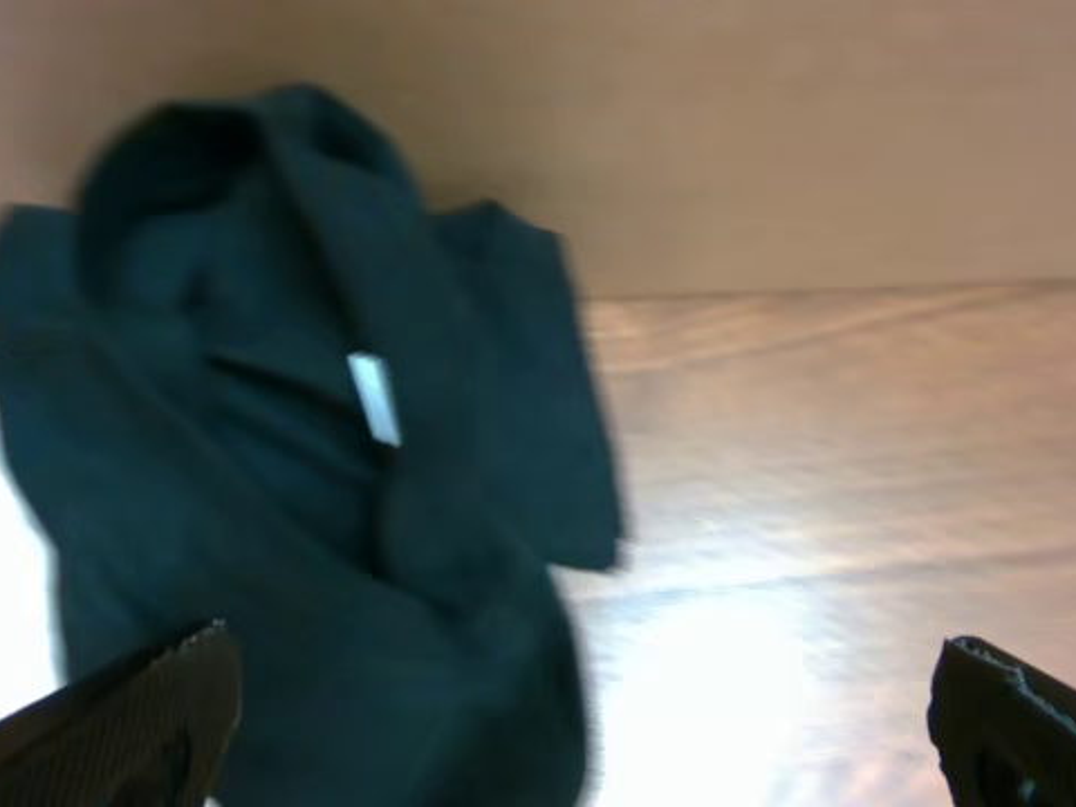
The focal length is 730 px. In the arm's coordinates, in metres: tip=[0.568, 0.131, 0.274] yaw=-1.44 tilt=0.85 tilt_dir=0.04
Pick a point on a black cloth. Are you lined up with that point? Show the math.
Black cloth: pixel (252, 258)
Spot straight below the gripper: (537, 685)
Gap right in the picture ~ -0.099 m
Gap up in the picture ~ 0.128 m
Picture right, in the arm's axes = (cos(yaw), sin(yaw)) = (cos(-1.44), sin(-1.44)) = (0.130, -0.991)
Picture up, in the arm's axes = (-sin(yaw), cos(yaw)) = (0.991, 0.130)
Move = gap right * picture right + gap up * picture up = -0.099 * (0.130, -0.991) + 0.128 * (0.991, 0.130) = (0.114, 0.115) m
New position = tip + move = (0.568, 0.131) + (0.114, 0.115) = (0.682, 0.246) m
Distance to move = sqrt(0.114**2 + 0.115**2) = 0.162 m
Lined up (within 0.02 m)? 0.162 >= 0.02, so no
